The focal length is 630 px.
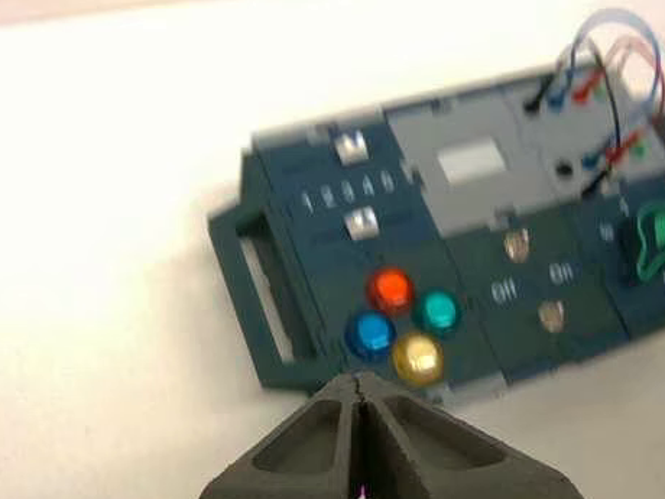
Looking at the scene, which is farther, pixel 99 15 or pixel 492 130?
pixel 99 15

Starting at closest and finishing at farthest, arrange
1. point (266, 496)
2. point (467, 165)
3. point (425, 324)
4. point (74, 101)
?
point (266, 496) < point (425, 324) < point (467, 165) < point (74, 101)

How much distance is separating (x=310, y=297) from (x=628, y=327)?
21.8 centimetres

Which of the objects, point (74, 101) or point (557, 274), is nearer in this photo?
point (557, 274)

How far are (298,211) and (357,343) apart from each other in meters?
0.097

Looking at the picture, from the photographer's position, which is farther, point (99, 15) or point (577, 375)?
point (99, 15)

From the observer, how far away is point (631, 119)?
50.1 cm

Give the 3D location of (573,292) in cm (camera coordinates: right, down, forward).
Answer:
(16.4, 3.0, 43.0)

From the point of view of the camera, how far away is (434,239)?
42.8cm

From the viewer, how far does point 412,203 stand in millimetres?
437

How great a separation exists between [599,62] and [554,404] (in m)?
0.275

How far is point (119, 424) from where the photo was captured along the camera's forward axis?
0.414 metres

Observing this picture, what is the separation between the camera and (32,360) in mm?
422

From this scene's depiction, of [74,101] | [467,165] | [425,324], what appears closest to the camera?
[425,324]

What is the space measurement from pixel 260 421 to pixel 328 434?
34.4 cm

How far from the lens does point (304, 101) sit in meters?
0.548

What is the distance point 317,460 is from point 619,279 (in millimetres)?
403

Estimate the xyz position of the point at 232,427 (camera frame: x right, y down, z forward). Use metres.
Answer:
(-0.070, 0.124, 0.426)

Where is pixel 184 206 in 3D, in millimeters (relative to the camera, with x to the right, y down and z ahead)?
(-115, -33, 488)

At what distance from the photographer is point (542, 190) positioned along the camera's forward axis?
46.0cm

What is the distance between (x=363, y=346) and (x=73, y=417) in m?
0.204

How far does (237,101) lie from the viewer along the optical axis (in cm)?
53.7

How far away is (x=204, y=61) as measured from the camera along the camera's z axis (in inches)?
21.58
